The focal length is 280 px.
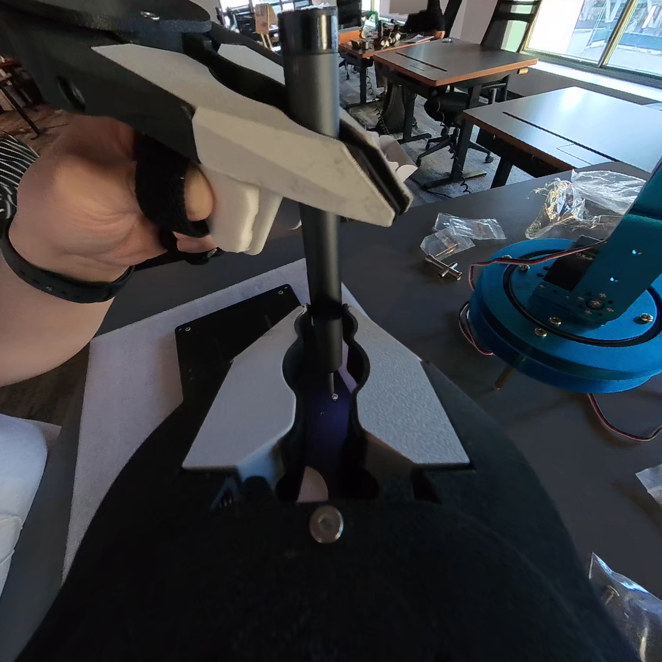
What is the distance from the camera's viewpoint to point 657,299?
17.7cm

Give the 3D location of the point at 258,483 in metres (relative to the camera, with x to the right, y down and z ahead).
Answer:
(-0.015, 0.033, 0.059)

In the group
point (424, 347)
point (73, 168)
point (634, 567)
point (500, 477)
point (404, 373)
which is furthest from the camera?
point (424, 347)

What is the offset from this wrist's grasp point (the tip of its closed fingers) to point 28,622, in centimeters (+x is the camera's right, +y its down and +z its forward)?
(-18.4, 19.2, 1.8)

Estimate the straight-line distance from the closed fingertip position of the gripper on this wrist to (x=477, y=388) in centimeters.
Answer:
15.9

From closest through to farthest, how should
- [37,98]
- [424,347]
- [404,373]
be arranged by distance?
[404,373] → [424,347] → [37,98]

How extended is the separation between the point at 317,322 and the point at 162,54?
0.109 m

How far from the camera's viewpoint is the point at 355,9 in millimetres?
4503

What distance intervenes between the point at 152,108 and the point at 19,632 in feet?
0.971

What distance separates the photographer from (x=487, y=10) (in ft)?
11.625

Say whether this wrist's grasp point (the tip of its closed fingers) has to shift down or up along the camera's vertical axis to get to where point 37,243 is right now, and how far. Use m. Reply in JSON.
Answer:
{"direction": "up", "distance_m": 0.032}

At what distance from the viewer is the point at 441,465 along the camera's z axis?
0.064 m

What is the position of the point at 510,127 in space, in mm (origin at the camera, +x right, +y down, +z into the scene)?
(942, -1067, 1458)

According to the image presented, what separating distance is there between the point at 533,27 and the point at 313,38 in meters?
5.439

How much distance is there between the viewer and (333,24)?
74 mm

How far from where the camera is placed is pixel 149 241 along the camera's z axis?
0.543 ft

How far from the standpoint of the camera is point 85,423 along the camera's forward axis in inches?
9.71

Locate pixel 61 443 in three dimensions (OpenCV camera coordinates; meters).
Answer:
(-0.233, 0.097, 0.240)

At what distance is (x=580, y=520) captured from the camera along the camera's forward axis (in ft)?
0.567

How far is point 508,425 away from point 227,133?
24.7 cm

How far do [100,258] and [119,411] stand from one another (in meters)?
0.155

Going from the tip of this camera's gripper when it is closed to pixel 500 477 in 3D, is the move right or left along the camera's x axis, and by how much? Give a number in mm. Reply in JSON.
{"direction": "right", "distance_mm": 39}

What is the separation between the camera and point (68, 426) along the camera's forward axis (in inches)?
9.82

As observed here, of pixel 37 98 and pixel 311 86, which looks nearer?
pixel 311 86

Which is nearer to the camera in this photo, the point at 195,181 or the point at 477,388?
the point at 195,181

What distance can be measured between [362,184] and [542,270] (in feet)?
0.609

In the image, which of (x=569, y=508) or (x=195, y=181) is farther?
(x=569, y=508)
